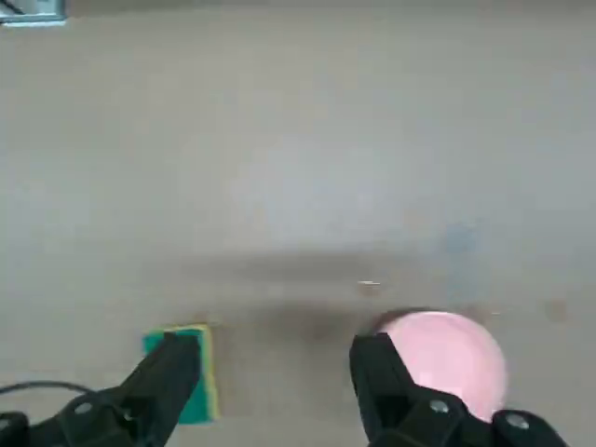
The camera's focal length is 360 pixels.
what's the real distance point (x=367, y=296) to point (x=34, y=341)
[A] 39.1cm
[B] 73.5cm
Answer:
A
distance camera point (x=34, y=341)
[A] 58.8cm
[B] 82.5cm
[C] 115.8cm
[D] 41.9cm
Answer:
D
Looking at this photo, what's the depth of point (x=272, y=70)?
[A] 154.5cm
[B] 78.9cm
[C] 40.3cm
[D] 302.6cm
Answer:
C
